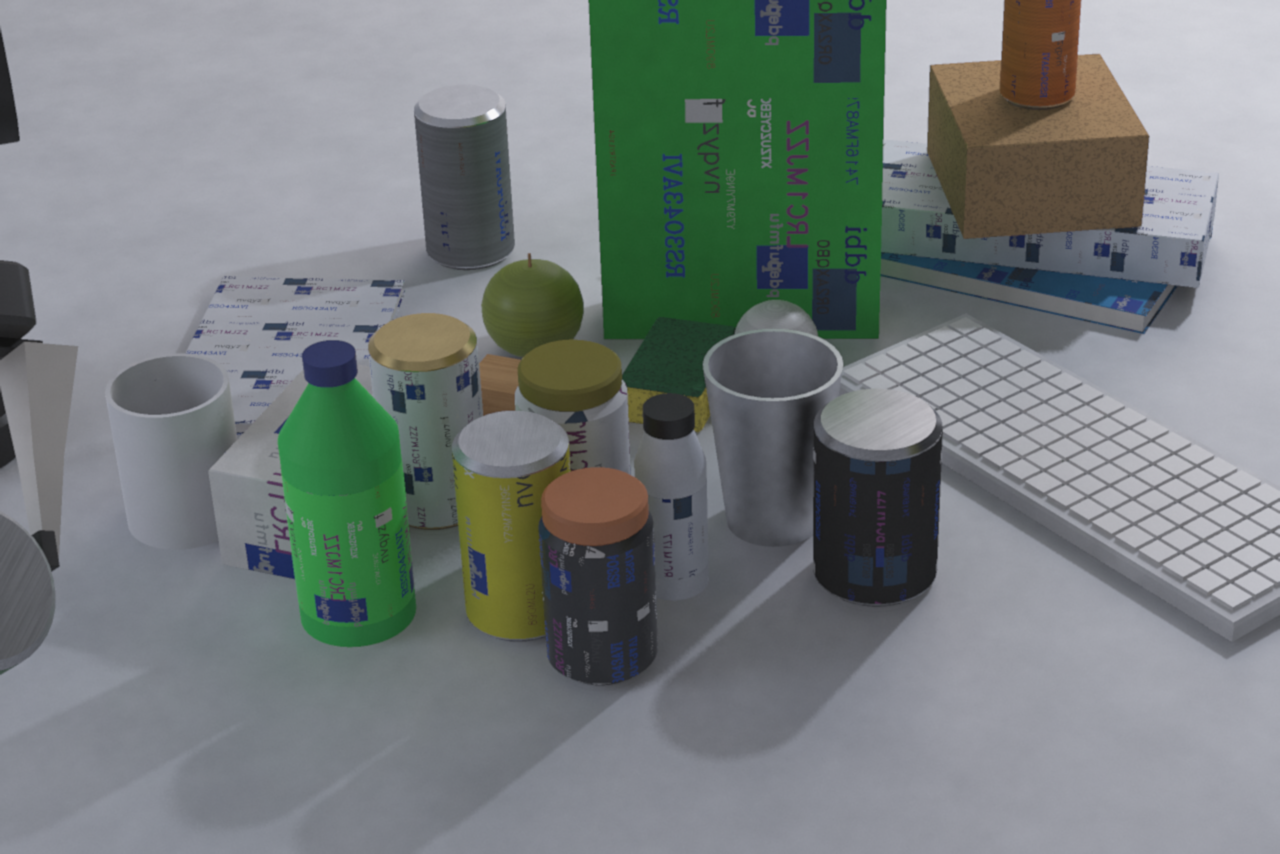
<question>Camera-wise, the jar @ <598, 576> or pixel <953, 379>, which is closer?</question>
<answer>jar @ <598, 576></answer>
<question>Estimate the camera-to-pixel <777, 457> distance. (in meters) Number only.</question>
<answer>1.5</answer>
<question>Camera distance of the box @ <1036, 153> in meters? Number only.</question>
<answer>1.7</answer>
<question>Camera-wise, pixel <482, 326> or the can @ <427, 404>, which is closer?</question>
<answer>can @ <427, 404></answer>
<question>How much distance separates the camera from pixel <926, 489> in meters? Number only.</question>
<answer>1.4</answer>
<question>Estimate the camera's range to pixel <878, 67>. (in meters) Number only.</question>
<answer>1.6</answer>
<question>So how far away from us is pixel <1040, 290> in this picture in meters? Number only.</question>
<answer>1.7</answer>
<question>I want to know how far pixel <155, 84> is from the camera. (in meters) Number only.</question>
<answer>2.1</answer>
